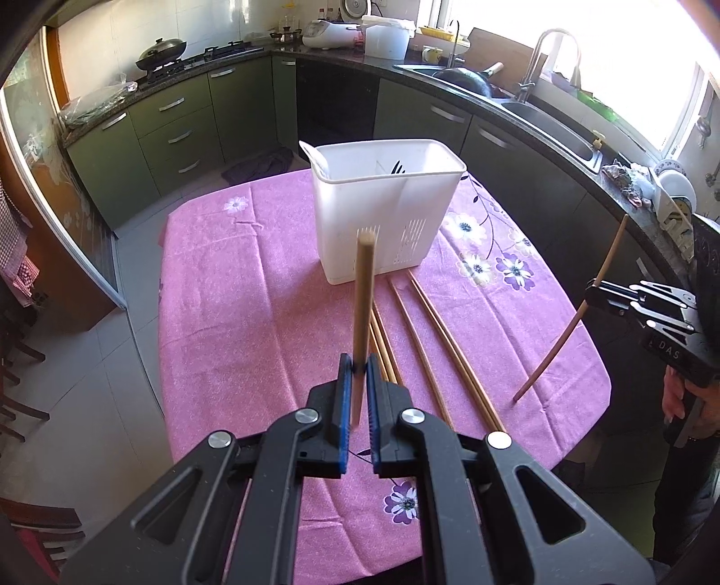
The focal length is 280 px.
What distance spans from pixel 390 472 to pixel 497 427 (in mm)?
261

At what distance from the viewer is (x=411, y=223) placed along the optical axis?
282 millimetres

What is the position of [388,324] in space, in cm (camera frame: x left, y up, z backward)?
(-3.6, -3.5, -32.1)

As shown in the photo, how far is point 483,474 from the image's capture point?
6.2 centimetres

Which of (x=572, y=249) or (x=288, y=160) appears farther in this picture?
(x=288, y=160)

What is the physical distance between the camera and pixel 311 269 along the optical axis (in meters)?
0.35

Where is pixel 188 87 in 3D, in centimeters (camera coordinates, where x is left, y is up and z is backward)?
(90.8, 111.4, -96.0)

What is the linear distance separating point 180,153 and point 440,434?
1.82 m

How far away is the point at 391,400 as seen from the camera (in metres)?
0.09

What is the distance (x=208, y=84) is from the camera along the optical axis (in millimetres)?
1026

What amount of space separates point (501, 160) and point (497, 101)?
0.860 ft

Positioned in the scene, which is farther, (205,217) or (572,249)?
(572,249)

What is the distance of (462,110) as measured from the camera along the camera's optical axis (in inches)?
26.38

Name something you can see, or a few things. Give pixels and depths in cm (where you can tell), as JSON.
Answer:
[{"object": "pink flowered tablecloth", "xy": [252, 315], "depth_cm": 31.3}, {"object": "light wooden chopstick", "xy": [363, 288]}, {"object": "white plastic utensil holder", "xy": [387, 212], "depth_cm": 25.5}, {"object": "white spoon", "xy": [315, 158], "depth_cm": 22.2}, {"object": "sink", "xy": [554, 122], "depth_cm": 73.2}]

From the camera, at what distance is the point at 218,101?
3.815ft

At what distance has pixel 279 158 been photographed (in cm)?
169.1

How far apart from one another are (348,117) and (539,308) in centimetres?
114.1

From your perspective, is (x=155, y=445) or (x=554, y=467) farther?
(x=155, y=445)
